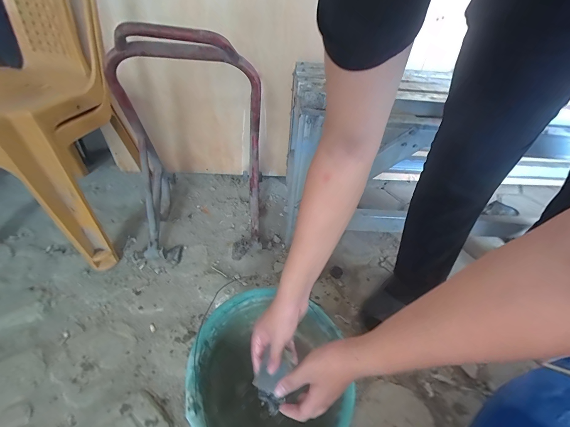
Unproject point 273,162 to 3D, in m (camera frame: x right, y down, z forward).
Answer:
(-0.053, -0.229, 1.162)

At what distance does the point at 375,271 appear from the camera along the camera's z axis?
88.7cm

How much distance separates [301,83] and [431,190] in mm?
416

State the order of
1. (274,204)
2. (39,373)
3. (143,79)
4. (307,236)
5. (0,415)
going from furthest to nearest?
(274,204) > (143,79) > (39,373) > (0,415) > (307,236)

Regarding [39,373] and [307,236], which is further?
[39,373]

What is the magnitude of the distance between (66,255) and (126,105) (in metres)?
0.524

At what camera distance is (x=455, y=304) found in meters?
0.246

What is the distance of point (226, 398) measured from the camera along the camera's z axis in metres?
0.493

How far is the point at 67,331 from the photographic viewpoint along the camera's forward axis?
655 mm

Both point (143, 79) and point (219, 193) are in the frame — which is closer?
point (143, 79)

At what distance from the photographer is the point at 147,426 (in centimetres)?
53.3

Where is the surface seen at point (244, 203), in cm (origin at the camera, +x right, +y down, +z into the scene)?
(-17.2, -4.3, 109.6)

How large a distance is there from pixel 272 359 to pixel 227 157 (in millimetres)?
898

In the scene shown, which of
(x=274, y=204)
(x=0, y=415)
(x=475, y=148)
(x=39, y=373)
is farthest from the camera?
(x=274, y=204)

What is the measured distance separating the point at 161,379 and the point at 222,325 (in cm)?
23.4

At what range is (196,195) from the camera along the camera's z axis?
1.095 meters

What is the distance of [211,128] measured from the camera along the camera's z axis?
1.029m

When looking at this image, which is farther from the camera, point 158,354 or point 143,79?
point 143,79

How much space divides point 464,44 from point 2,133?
950mm

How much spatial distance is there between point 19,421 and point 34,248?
1.664 ft

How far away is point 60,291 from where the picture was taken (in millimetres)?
726

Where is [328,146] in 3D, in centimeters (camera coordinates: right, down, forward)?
(6.2, -9.7, 36.9)

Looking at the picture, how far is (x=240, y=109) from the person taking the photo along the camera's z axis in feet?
3.472
